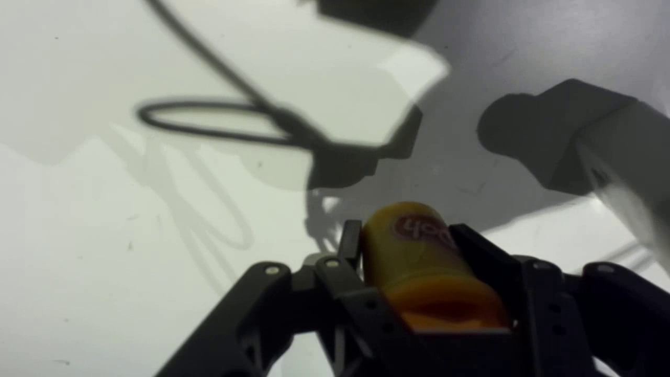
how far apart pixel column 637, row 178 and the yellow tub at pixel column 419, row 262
4.0 in
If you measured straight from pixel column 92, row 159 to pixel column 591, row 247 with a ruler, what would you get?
12.4 in
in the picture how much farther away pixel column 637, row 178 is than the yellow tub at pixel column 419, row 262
1.1 in
